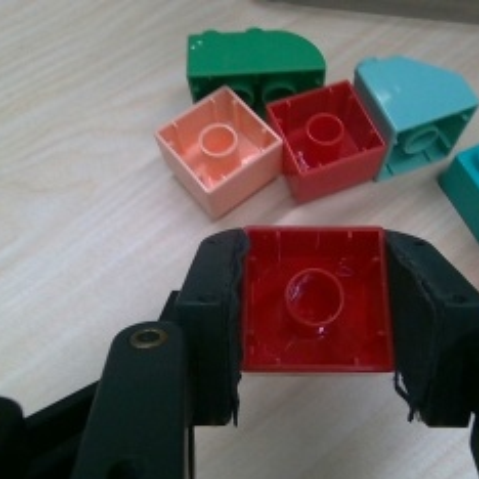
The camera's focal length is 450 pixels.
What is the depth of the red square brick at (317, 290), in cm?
10.4
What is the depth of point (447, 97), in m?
0.145
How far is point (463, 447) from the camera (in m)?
0.132
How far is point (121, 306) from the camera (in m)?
0.152
